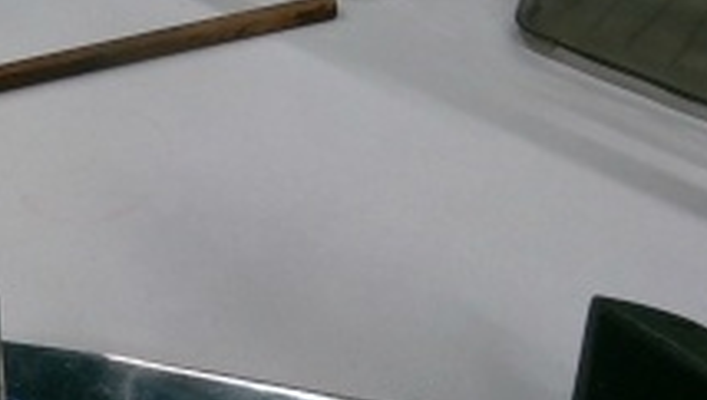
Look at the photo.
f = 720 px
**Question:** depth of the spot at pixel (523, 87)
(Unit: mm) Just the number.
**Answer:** 197

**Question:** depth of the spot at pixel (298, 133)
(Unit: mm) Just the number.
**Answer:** 182

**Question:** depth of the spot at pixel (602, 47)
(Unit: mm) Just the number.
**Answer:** 197

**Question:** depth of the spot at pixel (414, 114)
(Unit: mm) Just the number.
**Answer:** 188

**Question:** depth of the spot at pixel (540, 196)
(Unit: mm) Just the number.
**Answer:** 172

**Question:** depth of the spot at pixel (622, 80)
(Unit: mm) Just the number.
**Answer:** 199

